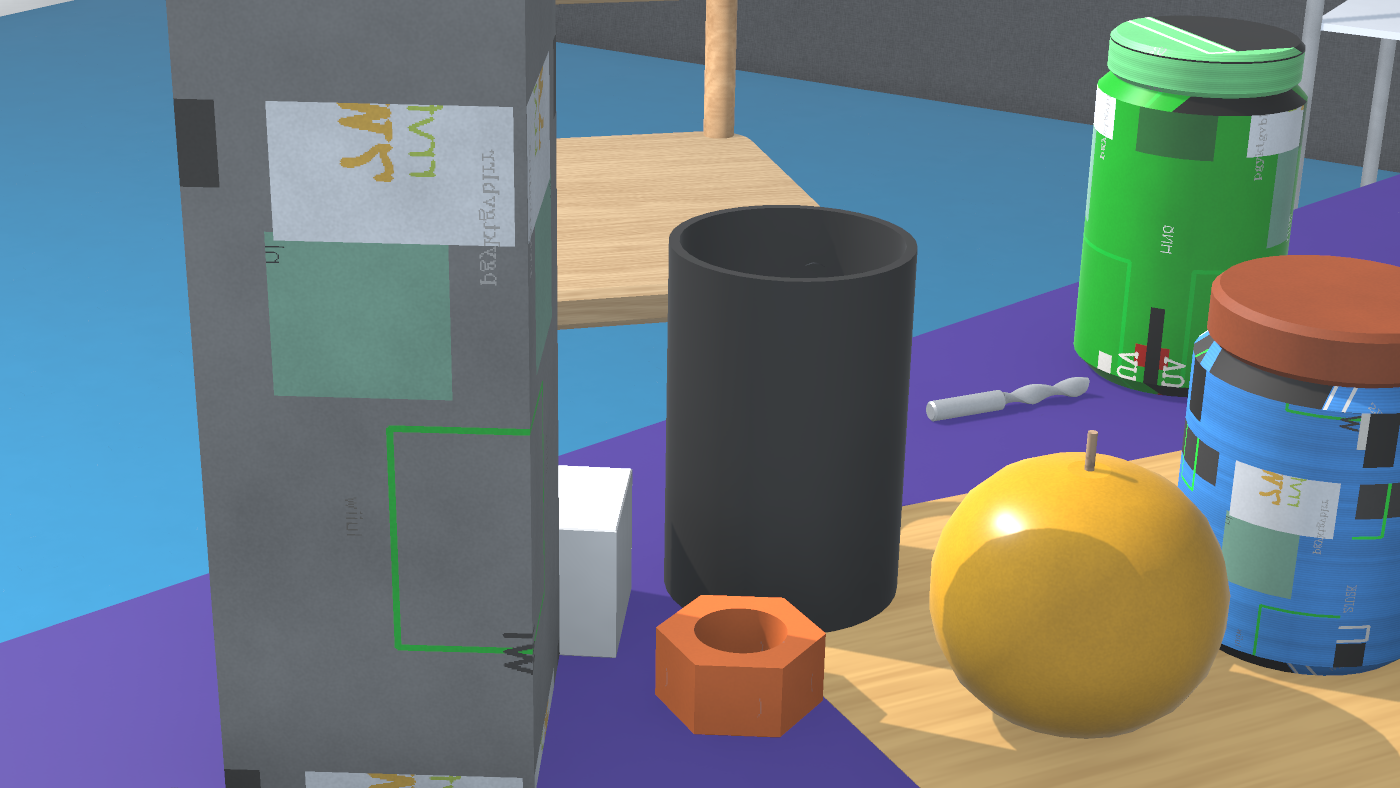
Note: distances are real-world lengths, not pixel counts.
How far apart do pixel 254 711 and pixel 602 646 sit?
0.354 ft

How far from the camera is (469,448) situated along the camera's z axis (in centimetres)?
47.8

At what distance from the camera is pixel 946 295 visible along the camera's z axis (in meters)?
2.924

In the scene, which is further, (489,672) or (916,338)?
(916,338)

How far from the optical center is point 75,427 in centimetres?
243.8

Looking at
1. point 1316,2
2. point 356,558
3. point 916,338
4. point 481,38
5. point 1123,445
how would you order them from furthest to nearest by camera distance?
point 1316,2
point 916,338
point 1123,445
point 356,558
point 481,38

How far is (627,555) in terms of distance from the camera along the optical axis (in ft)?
1.966

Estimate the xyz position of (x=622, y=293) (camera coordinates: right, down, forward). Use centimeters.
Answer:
(-5.6, -7.3, 153.2)

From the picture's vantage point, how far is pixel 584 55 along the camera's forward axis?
4.229m

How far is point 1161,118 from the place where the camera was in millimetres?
726

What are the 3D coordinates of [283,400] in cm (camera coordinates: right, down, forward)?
(-9.3, 0.1, 47.5)

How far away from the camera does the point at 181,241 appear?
3.080 m

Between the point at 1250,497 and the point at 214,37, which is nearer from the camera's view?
the point at 214,37

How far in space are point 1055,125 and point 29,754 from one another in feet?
11.181

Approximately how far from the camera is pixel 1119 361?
2.508 ft

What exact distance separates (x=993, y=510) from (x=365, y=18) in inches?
7.78
